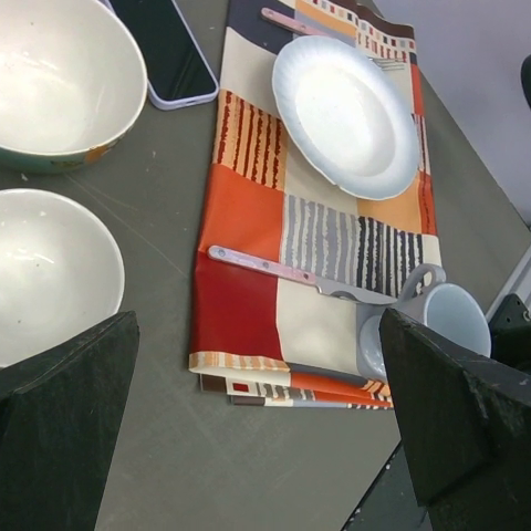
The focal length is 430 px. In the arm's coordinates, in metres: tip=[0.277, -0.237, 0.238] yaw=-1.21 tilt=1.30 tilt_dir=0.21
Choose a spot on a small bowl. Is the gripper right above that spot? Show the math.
Small bowl: at (18, 270)
Going straight down, the gripper lands at: (129, 387)
Gap right in the picture ~ -0.091 m
Gap up in the picture ~ 0.074 m
Picture right, in the arm's axes = (cos(yaw), sin(yaw)) = (cos(-1.21), sin(-1.21)) = (0.353, -0.936)
Picture up, in the arm's axes = (-sin(yaw), cos(yaw)) = (0.936, 0.353)
Move = gap right * picture right + gap up * picture up = -0.091 * (0.353, -0.936) + 0.074 * (0.936, 0.353) = (0.037, 0.111) m
New position = tip + move = (0.277, -0.237) + (0.037, 0.111) = (0.314, -0.126) m
Distance to move = sqrt(0.037**2 + 0.111**2) = 0.117 m
Lined up (within 0.02 m)? 0.117 >= 0.02, so no
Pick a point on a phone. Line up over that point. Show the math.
Phone: at (166, 50)
Going straight down, the gripper lands at: (129, 387)
Gap right in the picture ~ -0.005 m (as if seen from straight overhead; perspective puts the point's pixel right of the landing spot)
Gap up in the picture ~ 0.324 m
Picture right, in the arm's axes = (cos(yaw), sin(yaw)) = (cos(-1.21), sin(-1.21)) = (0.353, -0.936)
Picture up, in the arm's axes = (-sin(yaw), cos(yaw)) = (0.936, 0.353)
Move = gap right * picture right + gap up * picture up = -0.005 * (0.353, -0.936) + 0.324 * (0.936, 0.353) = (0.301, 0.119) m
New position = tip + move = (0.277, -0.237) + (0.301, 0.119) = (0.578, -0.118) m
Distance to move = sqrt(0.301**2 + 0.119**2) = 0.324 m
Lined up to begin with (within 0.02 m)? 0.324 >= 0.02, so no
